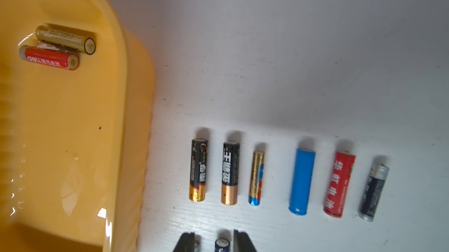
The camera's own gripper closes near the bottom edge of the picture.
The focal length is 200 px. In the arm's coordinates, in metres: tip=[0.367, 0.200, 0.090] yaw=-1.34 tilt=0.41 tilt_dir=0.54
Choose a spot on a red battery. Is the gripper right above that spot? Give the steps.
Red battery: pixel (344, 160)
Going straight down, the gripper lands at: (222, 191)
Offset right in the picture: about 0.091 m
Offset up in the picture: about 0.027 m
Picture right, in the arm's axes = (cos(yaw), sin(yaw)) = (cos(-1.34), sin(-1.34)) = (0.229, -0.973)
Picture up, in the arm's axes = (-sin(yaw), cos(yaw)) = (0.973, 0.229)
Move = offset right * picture right + offset up * picture up = 0.091 * (0.229, -0.973) + 0.027 * (0.973, 0.229) = (0.047, -0.082) m
New position = tip + move = (0.367, 0.200) + (0.047, -0.082) = (0.414, 0.118) m
Distance to move = sqrt(0.047^2 + (-0.082)^2) = 0.095 m
Lined up (within 0.02 m)? 0.095 >= 0.02, so no
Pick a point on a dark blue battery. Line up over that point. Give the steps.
Dark blue battery: pixel (305, 154)
Going straight down, the gripper lands at: (222, 191)
Offset right in the picture: about 0.063 m
Offset up in the picture: about 0.030 m
Picture right, in the arm's axes = (cos(yaw), sin(yaw)) = (cos(-1.34), sin(-1.34)) = (0.229, -0.973)
Picture up, in the arm's axes = (-sin(yaw), cos(yaw)) = (0.973, 0.229)
Move = offset right * picture right + offset up * picture up = 0.063 * (0.229, -0.973) + 0.030 * (0.973, 0.229) = (0.044, -0.054) m
New position = tip + move = (0.367, 0.200) + (0.044, -0.054) = (0.411, 0.146) m
Distance to move = sqrt(0.044^2 + (-0.054)^2) = 0.070 m
Lined up to begin with (within 0.02 m)? 0.070 >= 0.02, so no
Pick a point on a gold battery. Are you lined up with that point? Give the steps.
Gold battery: pixel (73, 42)
Going straight down, the gripper lands at: (222, 191)
Offset right in the picture: about -0.124 m
Offset up in the picture: about 0.113 m
Picture right, in the arm's axes = (cos(yaw), sin(yaw)) = (cos(-1.34), sin(-1.34)) = (0.229, -0.973)
Picture up, in the arm's axes = (-sin(yaw), cos(yaw)) = (0.973, 0.229)
Move = offset right * picture right + offset up * picture up = -0.124 * (0.229, -0.973) + 0.113 * (0.973, 0.229) = (0.082, 0.147) m
New position = tip + move = (0.367, 0.200) + (0.082, 0.147) = (0.449, 0.347) m
Distance to move = sqrt(0.082^2 + 0.147^2) = 0.168 m
Lined up (within 0.02 m)? 0.168 >= 0.02, so no
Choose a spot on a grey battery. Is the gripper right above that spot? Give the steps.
Grey battery: pixel (379, 170)
Going straight down, the gripper lands at: (222, 191)
Offset right in the picture: about 0.118 m
Offset up in the picture: about 0.020 m
Picture right, in the arm's axes = (cos(yaw), sin(yaw)) = (cos(-1.34), sin(-1.34)) = (0.229, -0.973)
Picture up, in the arm's axes = (-sin(yaw), cos(yaw)) = (0.973, 0.229)
Move = offset right * picture right + offset up * picture up = 0.118 * (0.229, -0.973) + 0.020 * (0.973, 0.229) = (0.046, -0.110) m
New position = tip + move = (0.367, 0.200) + (0.046, -0.110) = (0.413, 0.090) m
Distance to move = sqrt(0.046^2 + (-0.110)^2) = 0.119 m
Lined up (within 0.02 m)? 0.119 >= 0.02, so no
